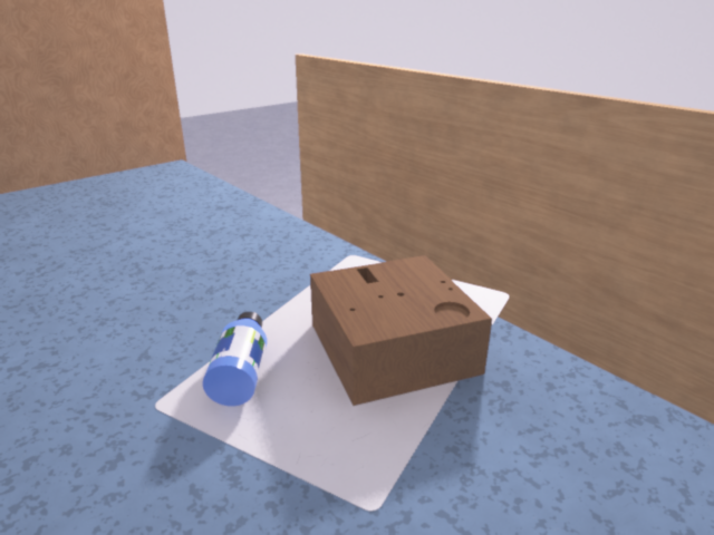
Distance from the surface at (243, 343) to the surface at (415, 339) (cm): 17 cm
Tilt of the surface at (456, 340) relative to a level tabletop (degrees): 90°
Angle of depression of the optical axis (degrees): 27°
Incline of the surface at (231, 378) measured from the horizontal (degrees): 90°
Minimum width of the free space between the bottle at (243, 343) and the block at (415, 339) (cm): 6 cm
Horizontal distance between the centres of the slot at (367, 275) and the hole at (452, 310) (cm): 12 cm
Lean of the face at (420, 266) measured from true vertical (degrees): 90°
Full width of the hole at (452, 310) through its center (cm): 4 cm
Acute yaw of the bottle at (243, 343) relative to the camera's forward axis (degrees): 0°
